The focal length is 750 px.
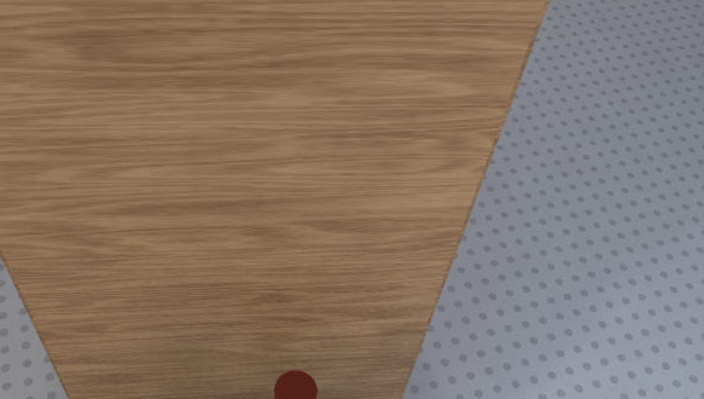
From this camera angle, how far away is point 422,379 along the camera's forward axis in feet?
2.835

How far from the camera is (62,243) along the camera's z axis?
465 mm

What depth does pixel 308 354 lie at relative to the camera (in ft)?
2.038

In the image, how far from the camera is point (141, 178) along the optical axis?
1.402ft

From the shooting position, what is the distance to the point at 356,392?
0.690m

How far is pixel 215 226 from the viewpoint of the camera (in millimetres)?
471

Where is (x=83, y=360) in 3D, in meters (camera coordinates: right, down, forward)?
(-0.214, 0.129, 0.585)

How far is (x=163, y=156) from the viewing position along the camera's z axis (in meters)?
0.416

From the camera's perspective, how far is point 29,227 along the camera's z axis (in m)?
0.449

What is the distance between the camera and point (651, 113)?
1189 mm
